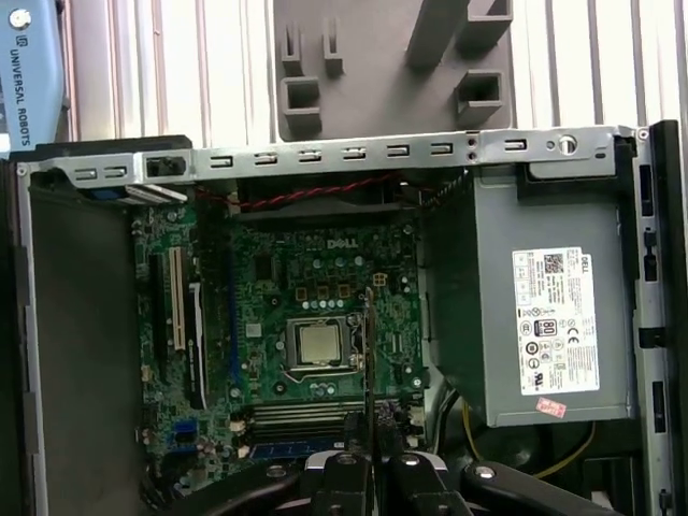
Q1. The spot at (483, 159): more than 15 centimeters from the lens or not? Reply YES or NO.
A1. YES

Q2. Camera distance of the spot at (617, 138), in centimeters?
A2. About 21.7 centimeters

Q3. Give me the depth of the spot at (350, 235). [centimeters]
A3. About 36.9 centimeters

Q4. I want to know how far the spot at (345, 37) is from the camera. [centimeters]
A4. About 37.7 centimeters

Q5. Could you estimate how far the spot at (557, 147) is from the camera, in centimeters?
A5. About 21.4 centimeters

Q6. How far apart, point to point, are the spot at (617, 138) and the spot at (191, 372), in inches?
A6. About 11.6 inches

